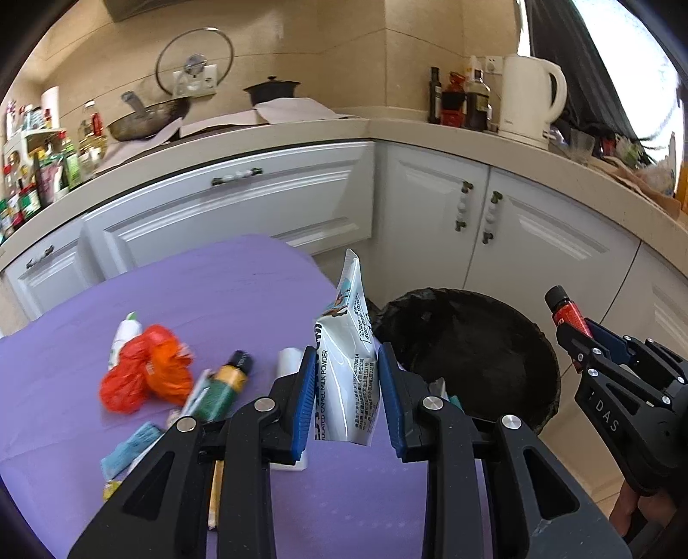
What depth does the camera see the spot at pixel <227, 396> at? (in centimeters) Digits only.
16.5
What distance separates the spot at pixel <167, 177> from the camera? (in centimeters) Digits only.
44.5
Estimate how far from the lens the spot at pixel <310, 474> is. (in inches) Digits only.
5.4
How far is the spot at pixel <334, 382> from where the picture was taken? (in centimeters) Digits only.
10.7
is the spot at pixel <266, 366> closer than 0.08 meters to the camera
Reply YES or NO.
NO
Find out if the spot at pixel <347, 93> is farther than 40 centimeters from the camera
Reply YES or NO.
YES
